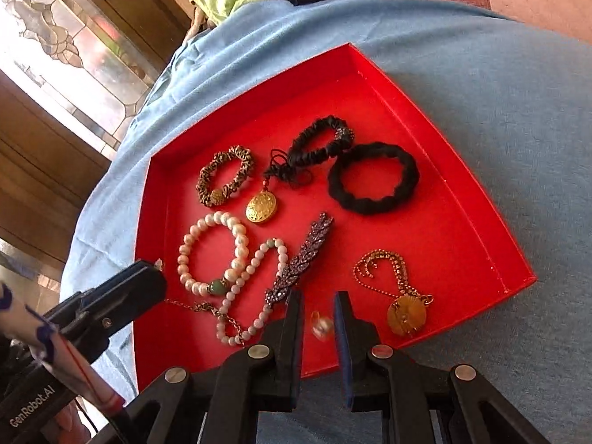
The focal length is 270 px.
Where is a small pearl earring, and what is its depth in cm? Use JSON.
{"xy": [321, 326], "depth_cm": 13.9}
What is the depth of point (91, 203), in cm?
35.6
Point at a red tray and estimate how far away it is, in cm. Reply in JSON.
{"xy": [466, 242], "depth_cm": 13.1}
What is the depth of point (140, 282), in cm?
11.1
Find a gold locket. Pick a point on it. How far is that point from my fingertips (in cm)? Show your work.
Where the fingertips would meet: pixel (318, 303), depth ~ 12.9 cm
Gold locket: pixel (261, 206), depth ~ 19.1 cm
Forward = object depth - fingertip depth = 19.1 - 12.9 = 6.2 cm
Right of the fingertips ~ -4.0 cm
Down from the fingertips ~ -5.2 cm
Total distance = sqrt(forward**2 + right**2 + down**2) = sqrt(6.2**2 + (-4.0)**2 + (-5.2)**2) = 9.0 cm
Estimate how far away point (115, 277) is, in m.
0.114
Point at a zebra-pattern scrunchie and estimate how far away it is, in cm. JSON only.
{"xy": [225, 176], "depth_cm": 22.7}
